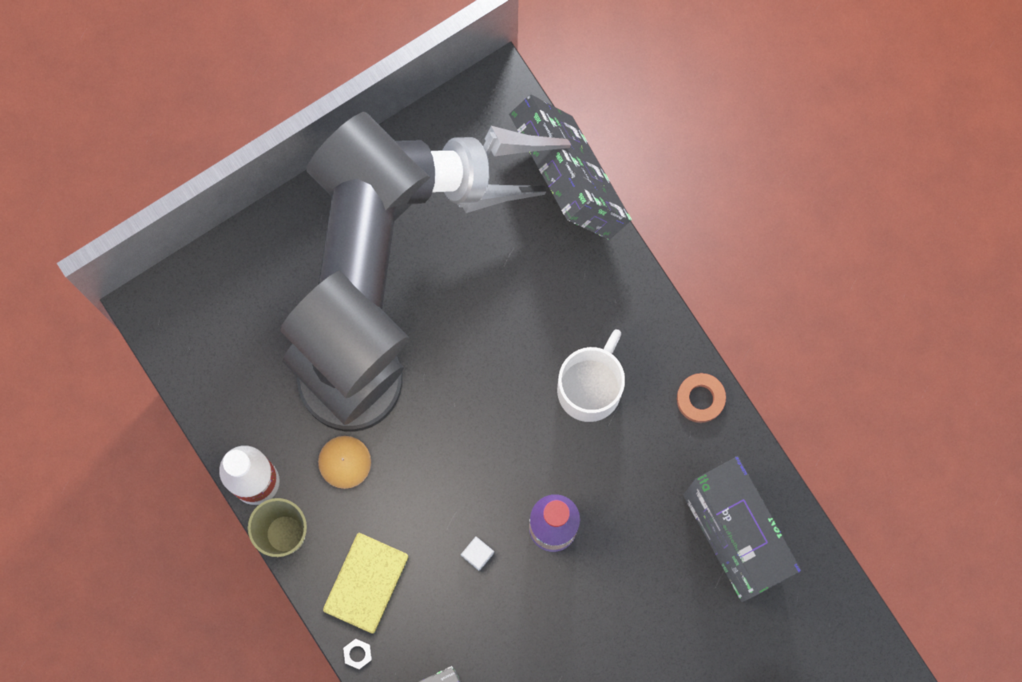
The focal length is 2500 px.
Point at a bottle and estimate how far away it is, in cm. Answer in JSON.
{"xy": [249, 475], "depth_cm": 297.7}
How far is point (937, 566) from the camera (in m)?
4.002
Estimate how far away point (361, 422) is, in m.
3.138
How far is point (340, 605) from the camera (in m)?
3.113
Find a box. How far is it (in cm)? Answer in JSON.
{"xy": [740, 529], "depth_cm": 293.3}
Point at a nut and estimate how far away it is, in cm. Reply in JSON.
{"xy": [348, 651], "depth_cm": 311.4}
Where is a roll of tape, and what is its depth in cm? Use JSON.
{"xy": [711, 386], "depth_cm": 316.1}
